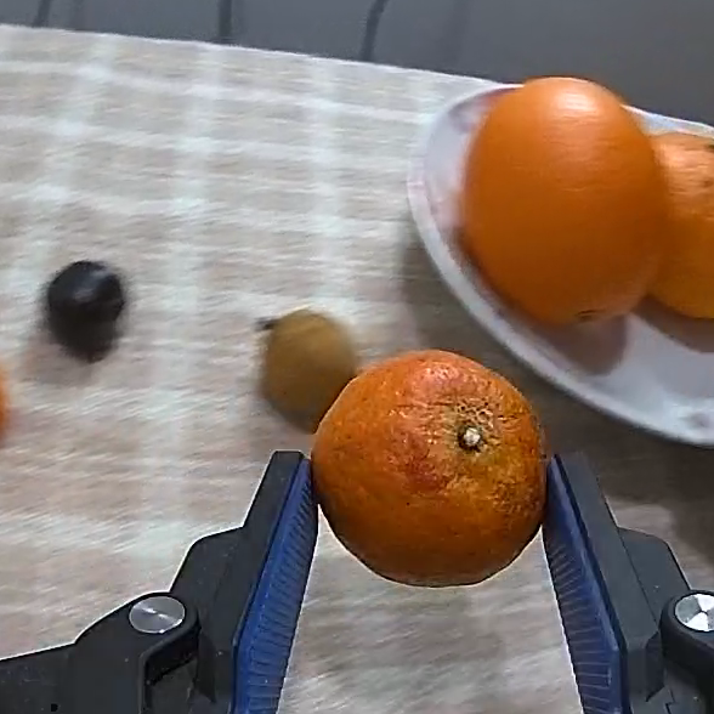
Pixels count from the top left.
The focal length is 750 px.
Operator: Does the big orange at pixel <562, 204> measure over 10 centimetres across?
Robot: No
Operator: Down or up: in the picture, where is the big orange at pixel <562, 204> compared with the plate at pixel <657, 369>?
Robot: up
